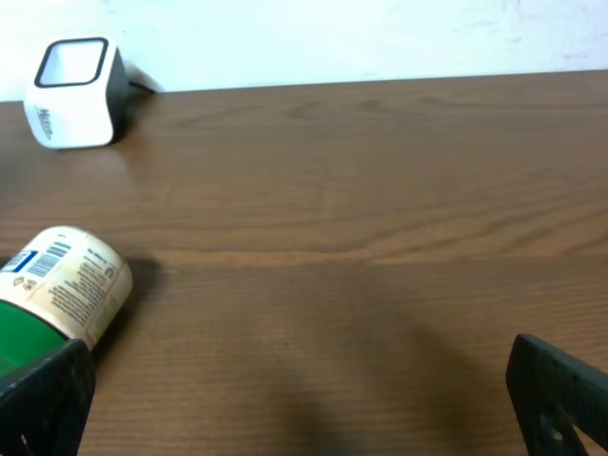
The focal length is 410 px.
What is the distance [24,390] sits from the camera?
0.07 meters

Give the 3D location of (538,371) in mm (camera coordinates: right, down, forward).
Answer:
(49, 30, 86)

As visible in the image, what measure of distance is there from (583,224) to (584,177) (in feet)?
0.23

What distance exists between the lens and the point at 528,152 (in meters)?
0.40

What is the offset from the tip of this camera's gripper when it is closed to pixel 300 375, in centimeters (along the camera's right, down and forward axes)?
(0.0, 4.8, 13.5)

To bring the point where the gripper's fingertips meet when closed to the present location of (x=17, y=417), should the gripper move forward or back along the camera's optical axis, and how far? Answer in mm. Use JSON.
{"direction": "back", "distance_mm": 27}

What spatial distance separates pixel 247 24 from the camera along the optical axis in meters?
0.50

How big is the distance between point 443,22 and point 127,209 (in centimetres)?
42.7

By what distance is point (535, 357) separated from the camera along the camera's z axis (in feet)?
0.29

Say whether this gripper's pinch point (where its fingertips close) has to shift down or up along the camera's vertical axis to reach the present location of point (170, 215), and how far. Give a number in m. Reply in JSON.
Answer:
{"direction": "up", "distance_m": 0.045}

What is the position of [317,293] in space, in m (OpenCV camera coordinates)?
(0.009, 0.043, 0.274)

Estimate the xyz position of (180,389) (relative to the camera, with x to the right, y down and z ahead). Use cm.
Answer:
(-6.9, 9.0, 22.6)

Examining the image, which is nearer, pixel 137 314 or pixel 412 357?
pixel 412 357

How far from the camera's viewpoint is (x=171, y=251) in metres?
0.31

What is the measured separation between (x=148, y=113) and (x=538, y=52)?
500 millimetres

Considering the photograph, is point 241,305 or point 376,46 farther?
point 376,46

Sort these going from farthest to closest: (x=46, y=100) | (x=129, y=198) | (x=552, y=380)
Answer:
(x=46, y=100) → (x=129, y=198) → (x=552, y=380)

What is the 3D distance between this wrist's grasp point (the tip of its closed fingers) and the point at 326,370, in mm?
144

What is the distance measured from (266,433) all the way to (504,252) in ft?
0.67

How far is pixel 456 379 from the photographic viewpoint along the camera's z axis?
0.734 feet

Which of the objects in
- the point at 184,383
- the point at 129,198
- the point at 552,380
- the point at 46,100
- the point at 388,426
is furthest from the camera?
the point at 46,100

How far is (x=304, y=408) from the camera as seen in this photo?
21.5cm

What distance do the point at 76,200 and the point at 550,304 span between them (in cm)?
38.7

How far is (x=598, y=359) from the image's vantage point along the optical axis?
0.23 metres

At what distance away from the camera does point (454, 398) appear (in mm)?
216

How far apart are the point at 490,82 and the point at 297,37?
0.25 metres

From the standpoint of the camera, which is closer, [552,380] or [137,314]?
[552,380]
